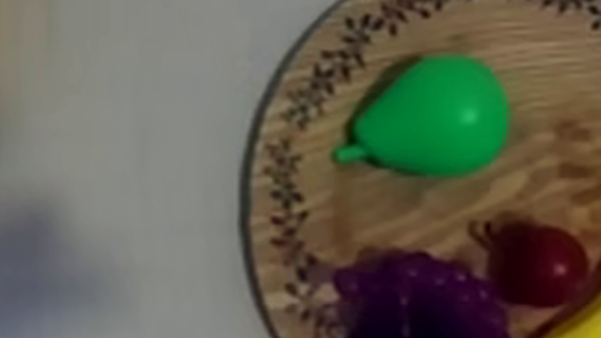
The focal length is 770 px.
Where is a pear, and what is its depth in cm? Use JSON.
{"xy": [433, 115], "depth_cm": 41.8}
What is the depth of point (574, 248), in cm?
45.7
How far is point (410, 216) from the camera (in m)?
0.465
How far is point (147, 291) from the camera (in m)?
0.411
